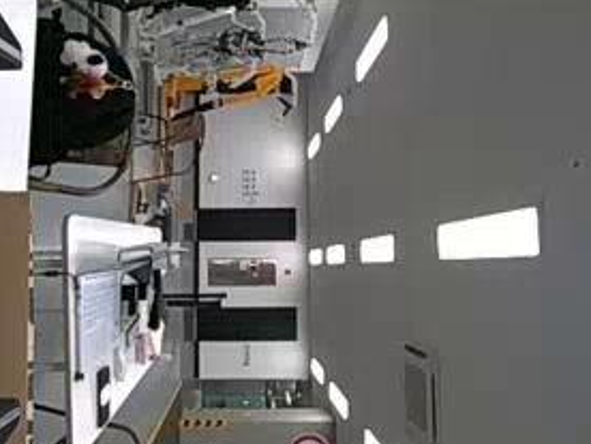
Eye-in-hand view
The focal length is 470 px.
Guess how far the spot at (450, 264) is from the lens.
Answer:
Approximately 3736 millimetres.
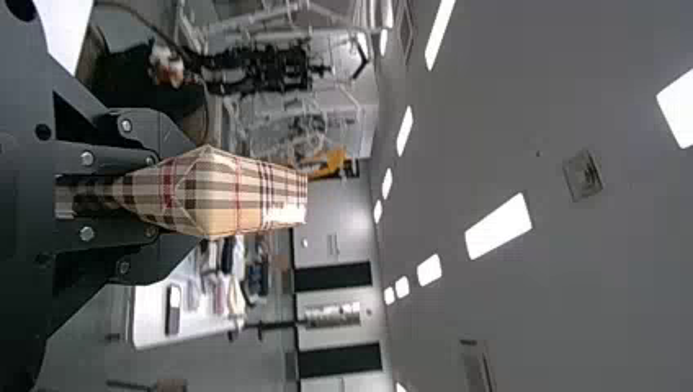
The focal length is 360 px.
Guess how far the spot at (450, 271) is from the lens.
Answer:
Approximately 4460 millimetres.
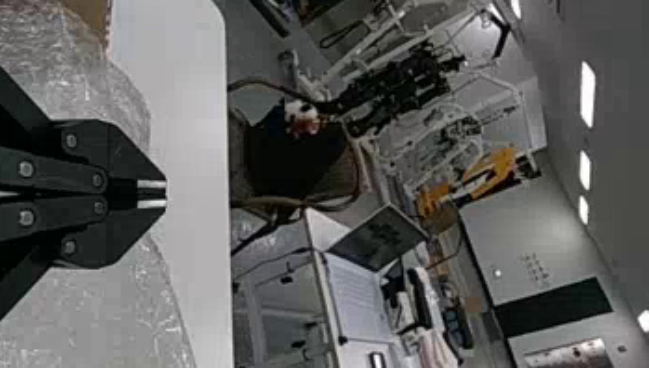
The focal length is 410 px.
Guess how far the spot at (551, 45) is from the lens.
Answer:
Approximately 5699 millimetres.
